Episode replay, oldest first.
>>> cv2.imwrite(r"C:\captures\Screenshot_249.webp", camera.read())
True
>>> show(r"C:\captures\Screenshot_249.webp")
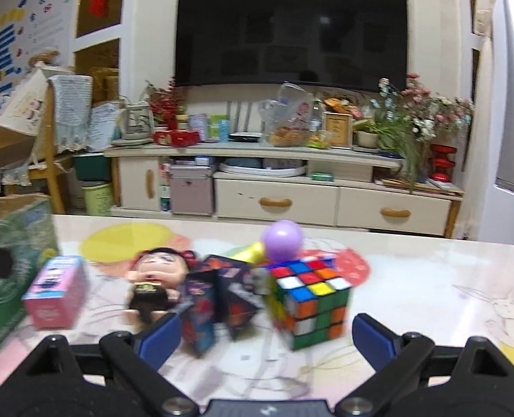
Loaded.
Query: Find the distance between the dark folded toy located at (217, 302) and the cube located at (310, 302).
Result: ~2.6 inches
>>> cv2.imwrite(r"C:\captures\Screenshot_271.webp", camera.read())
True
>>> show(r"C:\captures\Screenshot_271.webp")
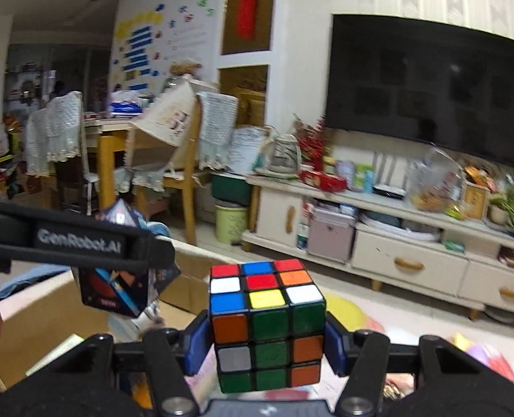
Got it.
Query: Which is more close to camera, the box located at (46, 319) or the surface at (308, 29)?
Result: The box located at (46, 319)
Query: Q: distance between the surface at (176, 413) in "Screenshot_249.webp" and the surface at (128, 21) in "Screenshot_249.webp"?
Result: ~69.7 inches
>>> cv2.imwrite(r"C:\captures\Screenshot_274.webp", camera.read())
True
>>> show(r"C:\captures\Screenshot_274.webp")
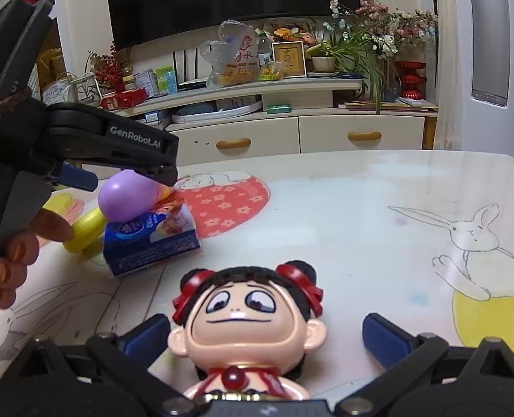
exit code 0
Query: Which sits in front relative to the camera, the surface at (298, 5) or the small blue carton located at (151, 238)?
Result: The small blue carton located at (151, 238)
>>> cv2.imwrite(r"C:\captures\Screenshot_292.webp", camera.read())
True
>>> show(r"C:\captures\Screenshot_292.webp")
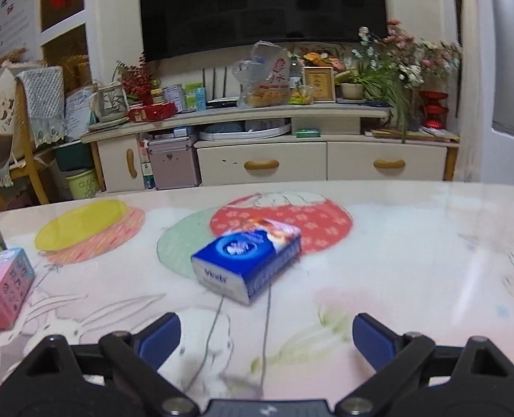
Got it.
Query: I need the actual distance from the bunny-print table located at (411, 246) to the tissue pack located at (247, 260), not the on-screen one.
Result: ~5.2 inches
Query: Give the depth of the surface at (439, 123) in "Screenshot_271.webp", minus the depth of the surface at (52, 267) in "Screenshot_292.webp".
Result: 35.3 inches
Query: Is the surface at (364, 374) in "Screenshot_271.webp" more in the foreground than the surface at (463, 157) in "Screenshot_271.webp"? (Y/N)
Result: Y
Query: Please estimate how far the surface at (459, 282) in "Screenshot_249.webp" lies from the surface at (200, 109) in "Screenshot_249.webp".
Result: ~53.7 inches
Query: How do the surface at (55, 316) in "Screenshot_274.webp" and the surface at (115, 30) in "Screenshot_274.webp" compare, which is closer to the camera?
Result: The surface at (55, 316) in "Screenshot_274.webp"
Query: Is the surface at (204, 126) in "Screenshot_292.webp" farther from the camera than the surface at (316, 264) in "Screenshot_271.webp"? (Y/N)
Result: N
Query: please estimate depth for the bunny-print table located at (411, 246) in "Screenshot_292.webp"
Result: ~8.4 inches
